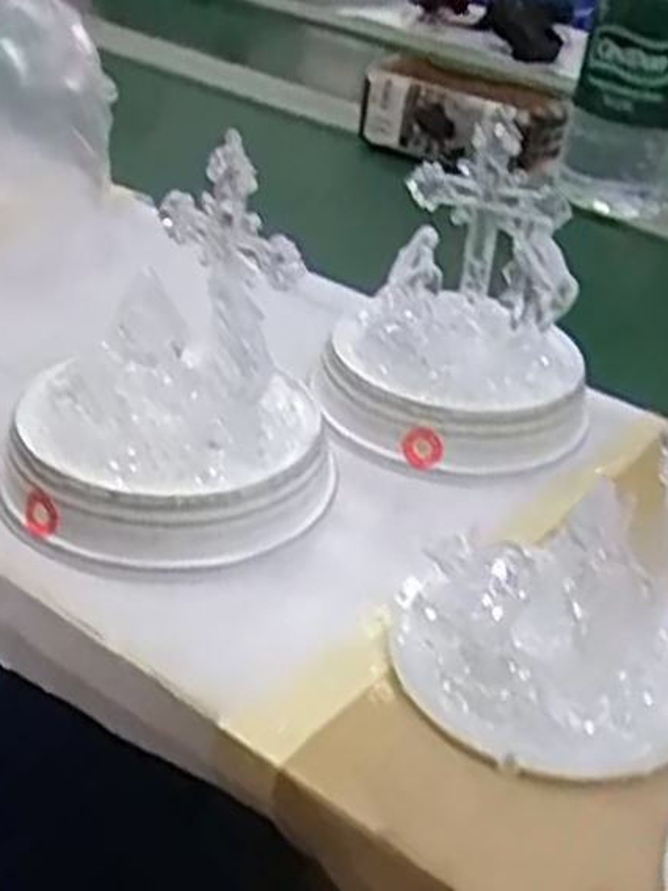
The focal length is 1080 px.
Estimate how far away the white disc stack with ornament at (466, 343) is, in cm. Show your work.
Edges: (496, 110), (496, 474)
True size ≈ 19.0 cm
Apparent size = 474 − 110 = 364 px
Depth = focal length × true size ÷ apparent size = 1080 × 19.0 ÷ 364 = 56.4 cm
